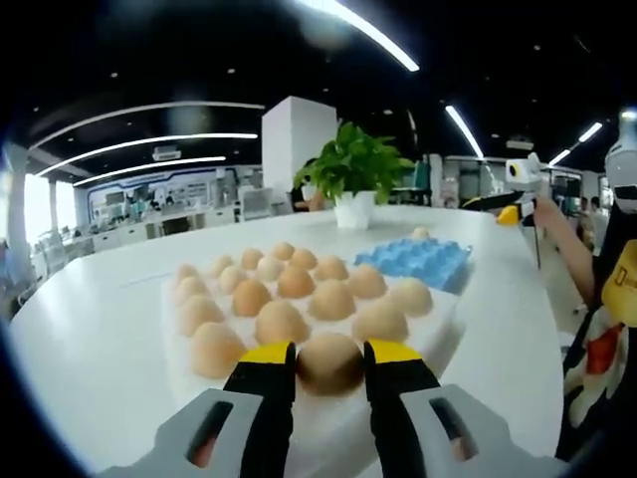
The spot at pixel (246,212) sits 2.68 metres from the camera.
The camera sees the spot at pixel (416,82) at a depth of 2.54 metres.
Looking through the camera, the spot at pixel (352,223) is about 0.72 metres away.
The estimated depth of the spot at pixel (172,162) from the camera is 4.49 metres.
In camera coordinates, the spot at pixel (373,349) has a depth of 0.09 metres.
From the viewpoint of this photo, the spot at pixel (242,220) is 2.65 metres away.
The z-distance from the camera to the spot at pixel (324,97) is 3.20 metres.
